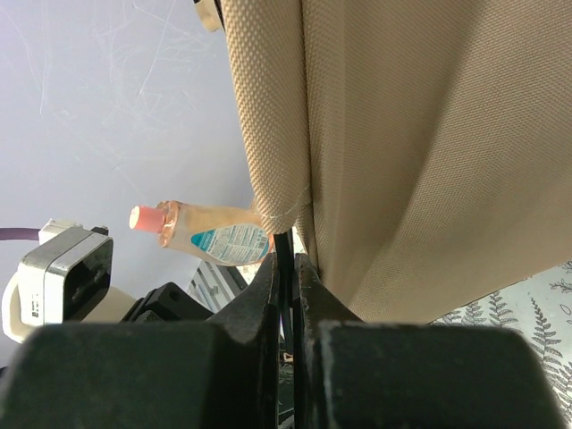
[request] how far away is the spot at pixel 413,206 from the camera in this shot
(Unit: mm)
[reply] 147 millimeters
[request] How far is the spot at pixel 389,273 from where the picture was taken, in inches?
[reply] 6.8 inches
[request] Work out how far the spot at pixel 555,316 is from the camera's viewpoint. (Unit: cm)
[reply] 26.6 centimeters
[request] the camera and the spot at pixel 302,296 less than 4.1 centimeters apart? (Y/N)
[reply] N
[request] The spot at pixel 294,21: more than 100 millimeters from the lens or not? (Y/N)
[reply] N
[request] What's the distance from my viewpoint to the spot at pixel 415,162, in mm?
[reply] 134 millimeters
